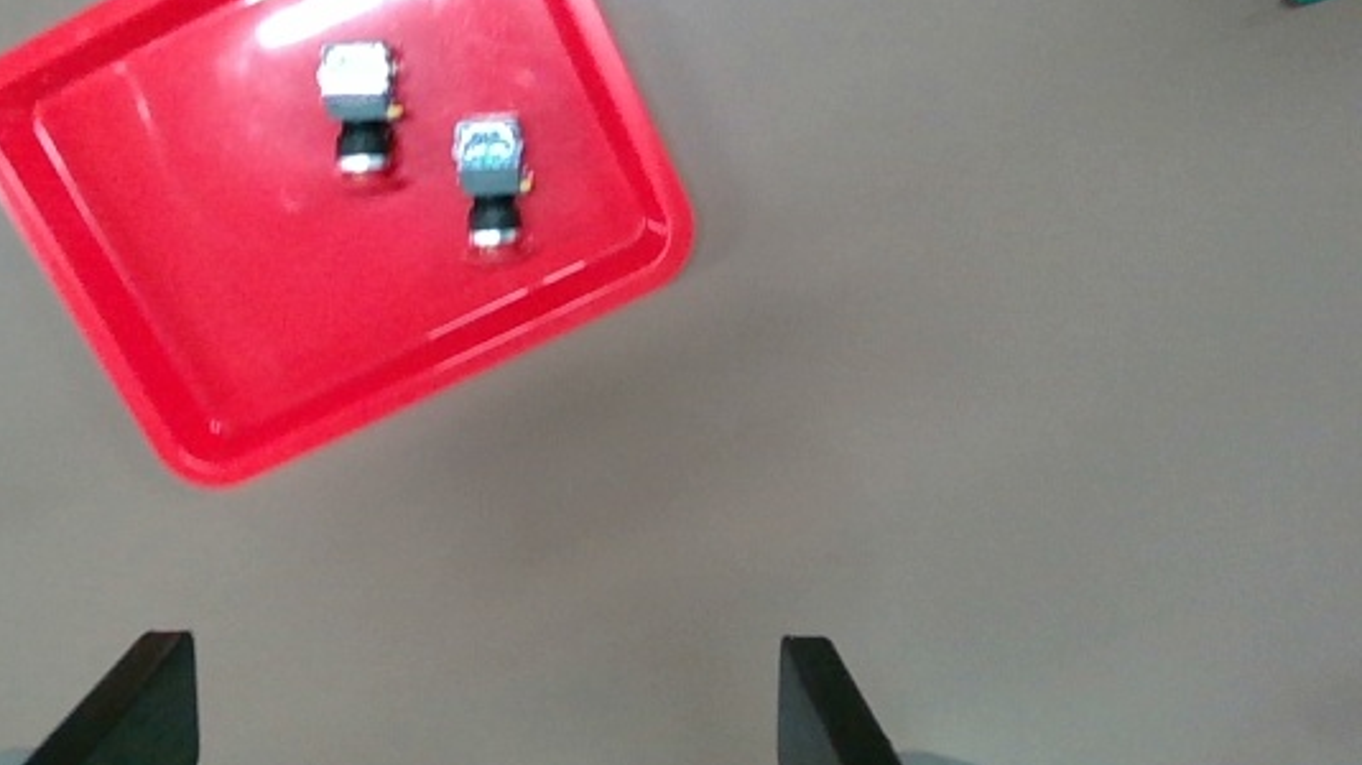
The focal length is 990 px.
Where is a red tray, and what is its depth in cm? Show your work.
Pixel: (266, 304)
Endpoints: (60, 291), (604, 28)
Span in the image = √((604 − 60)² + (291 − 28)²) = 604 px
Physical span ≈ 33.0 cm
Distance = focal length × physical span / span in the image = 990 × 33.0 / 604 = 54.1 cm
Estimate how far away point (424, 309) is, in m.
0.572
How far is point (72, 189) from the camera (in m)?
0.555
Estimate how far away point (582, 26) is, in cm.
51.8
